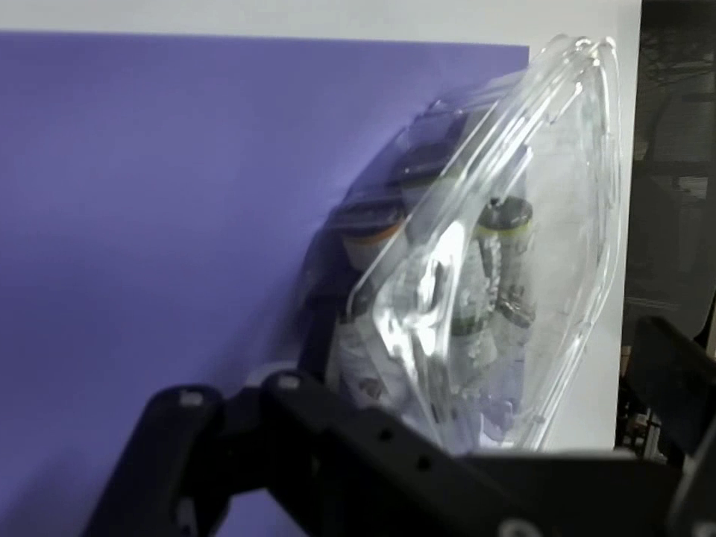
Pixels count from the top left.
Input: Which of the spot at pixel (706, 291) and the spot at pixel (292, 89) is the camera farther from? Answer in JSON.
Output: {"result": "spot at pixel (706, 291)"}
Input: Who's farther from the camera here, the spot at pixel (547, 382) or the spot at pixel (9, 234)? Answer in JSON.
Output: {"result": "spot at pixel (547, 382)"}
Input: If I'm looking through this camera, how far away is the spot at pixel (54, 449), in metres? Answer in JSON.
Output: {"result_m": 0.132}
Input: what is distance of the spot at pixel (173, 45) to the camera
Report lengths in metres. Answer in JSON.
Output: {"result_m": 0.141}
Input: Can you estimate how far the spot at pixel (9, 234) is from the spot at pixel (292, 89), in metres? Answer in JSON.
Output: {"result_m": 0.092}
Input: For this image, determine the depth of the spot at pixel (632, 413). Report lengths in metres. Answer in JSON.
Output: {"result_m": 3.268}
Input: I need the actual distance from the spot at pixel (706, 291) to the spot at pixel (547, 382), not the on-screen one. Report lengths in metres. Answer in JSON.
Output: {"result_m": 0.633}
